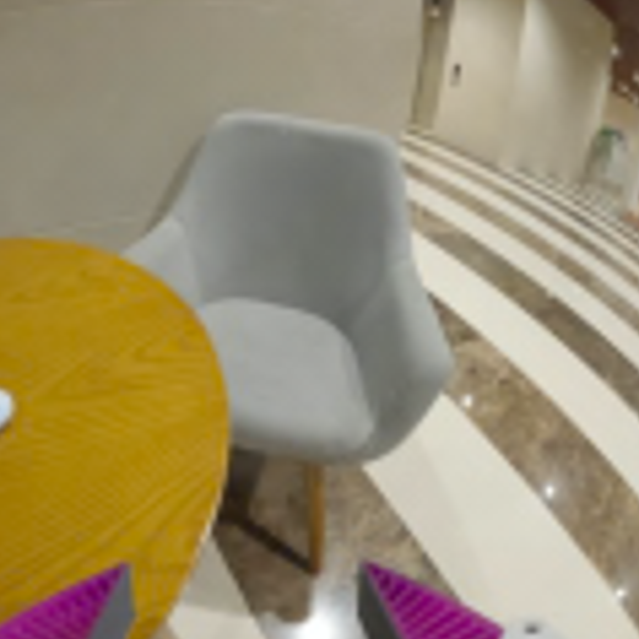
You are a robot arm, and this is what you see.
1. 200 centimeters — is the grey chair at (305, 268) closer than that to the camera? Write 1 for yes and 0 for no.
1
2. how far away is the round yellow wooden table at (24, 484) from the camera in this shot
about 31.9 centimeters
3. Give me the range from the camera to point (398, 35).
about 133.1 centimeters
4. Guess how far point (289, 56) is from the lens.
about 120.4 centimeters
